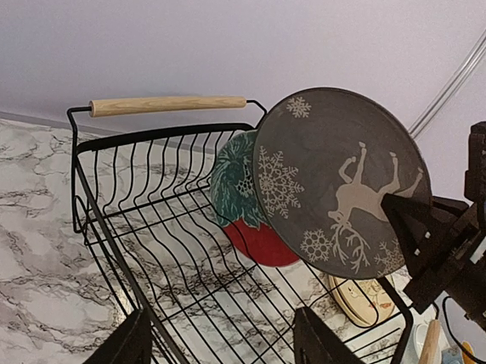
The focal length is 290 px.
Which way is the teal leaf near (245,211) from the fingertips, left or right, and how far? right 41 mm
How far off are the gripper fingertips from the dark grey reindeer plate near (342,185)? 226 mm
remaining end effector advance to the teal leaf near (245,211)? 343 mm
